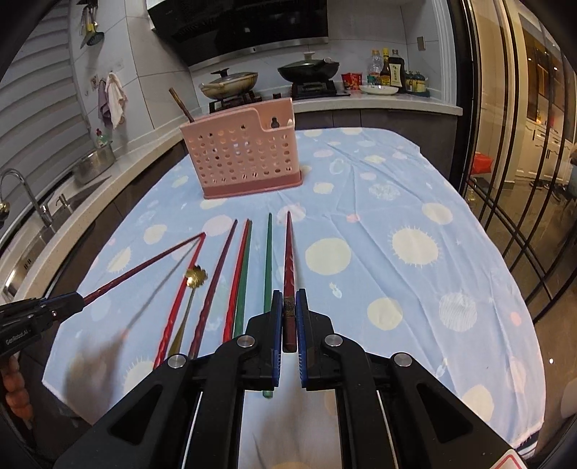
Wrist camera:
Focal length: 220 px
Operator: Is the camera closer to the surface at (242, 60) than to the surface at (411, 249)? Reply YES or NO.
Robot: NO
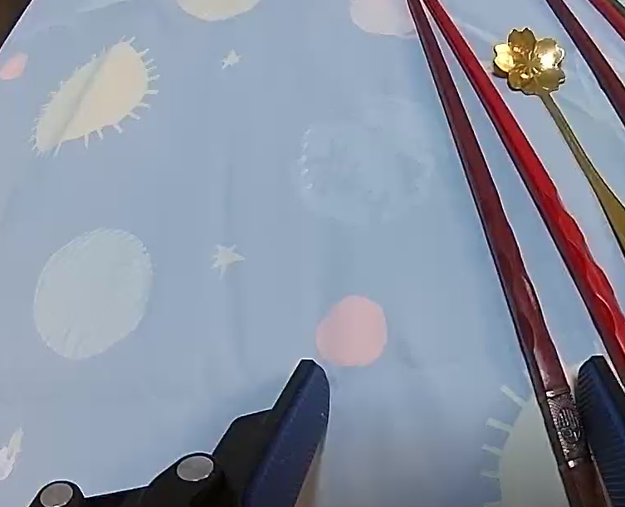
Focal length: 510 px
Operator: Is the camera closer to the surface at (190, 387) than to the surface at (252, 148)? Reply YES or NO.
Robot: YES
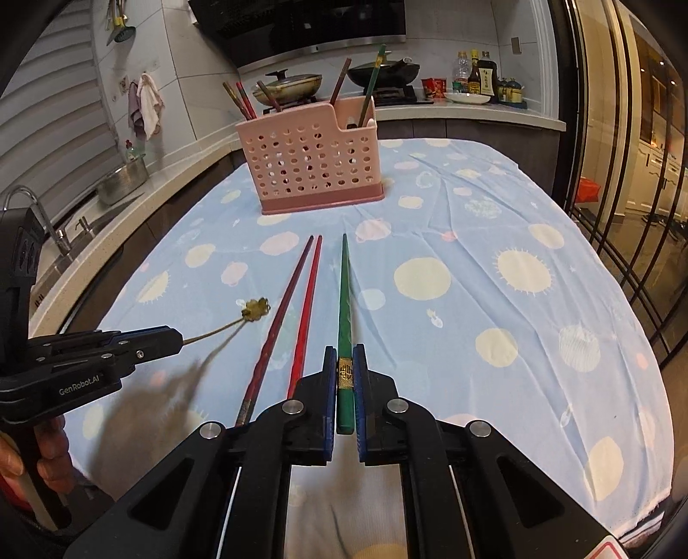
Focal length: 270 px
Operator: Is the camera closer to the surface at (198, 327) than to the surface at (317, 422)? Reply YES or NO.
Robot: NO
